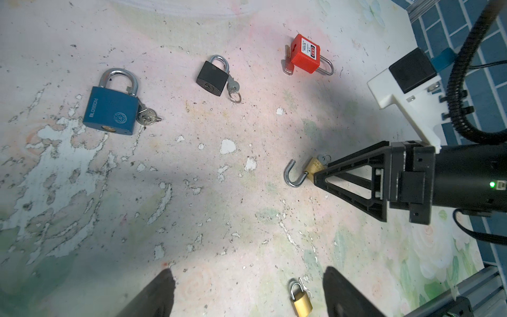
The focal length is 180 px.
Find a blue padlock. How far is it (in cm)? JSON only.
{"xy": [113, 107], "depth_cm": 16.4}
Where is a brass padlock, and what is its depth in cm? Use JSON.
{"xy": [301, 303], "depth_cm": 20.6}
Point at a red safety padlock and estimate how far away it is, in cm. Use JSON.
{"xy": [303, 56], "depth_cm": 28.1}
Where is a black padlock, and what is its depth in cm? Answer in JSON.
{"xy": [212, 78], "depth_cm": 21.4}
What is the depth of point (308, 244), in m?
0.236
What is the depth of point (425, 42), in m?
0.572
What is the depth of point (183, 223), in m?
0.181
